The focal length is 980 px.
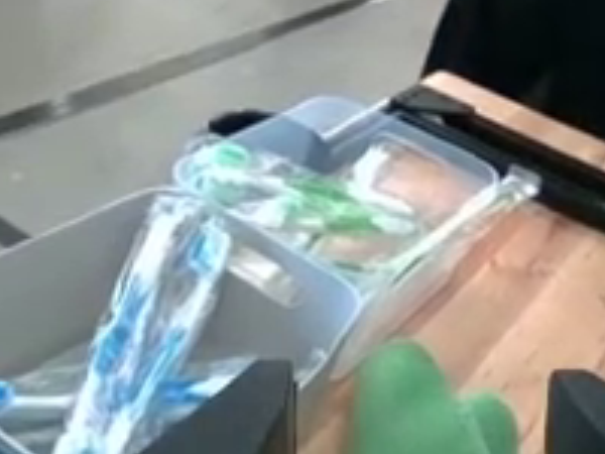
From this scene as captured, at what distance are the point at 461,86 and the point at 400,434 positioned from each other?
1.822 feet

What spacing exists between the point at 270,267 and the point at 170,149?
2.142 metres

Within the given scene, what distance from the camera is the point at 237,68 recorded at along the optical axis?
3157 mm

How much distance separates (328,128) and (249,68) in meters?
2.530

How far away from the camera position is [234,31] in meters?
3.399

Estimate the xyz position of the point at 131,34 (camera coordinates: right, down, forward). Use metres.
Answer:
(-0.552, -0.623, 3.223)

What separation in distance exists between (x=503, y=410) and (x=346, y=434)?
0.085 m

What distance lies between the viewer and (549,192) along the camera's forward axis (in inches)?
31.74

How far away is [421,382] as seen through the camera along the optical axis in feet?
1.687

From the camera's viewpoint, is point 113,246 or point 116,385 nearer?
point 116,385

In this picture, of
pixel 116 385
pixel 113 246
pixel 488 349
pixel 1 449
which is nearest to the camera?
pixel 1 449

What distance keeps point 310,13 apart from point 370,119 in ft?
10.284

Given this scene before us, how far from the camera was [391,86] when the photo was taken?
328.8 centimetres

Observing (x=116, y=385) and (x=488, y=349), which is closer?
(x=116, y=385)

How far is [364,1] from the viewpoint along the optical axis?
13.180ft

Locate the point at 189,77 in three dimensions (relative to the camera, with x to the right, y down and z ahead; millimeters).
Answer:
(-342, -455, 3019)

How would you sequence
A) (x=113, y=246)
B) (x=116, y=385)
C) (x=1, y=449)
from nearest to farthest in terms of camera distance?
(x=1, y=449)
(x=116, y=385)
(x=113, y=246)

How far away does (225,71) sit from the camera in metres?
3.114

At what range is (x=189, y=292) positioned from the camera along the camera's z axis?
0.485 meters

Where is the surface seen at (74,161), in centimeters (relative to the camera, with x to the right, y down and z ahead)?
(-56.1, -16.0, 244.8)

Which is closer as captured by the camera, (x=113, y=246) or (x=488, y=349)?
(x=113, y=246)

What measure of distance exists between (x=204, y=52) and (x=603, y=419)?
3.182 meters

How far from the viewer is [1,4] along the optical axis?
3191 mm
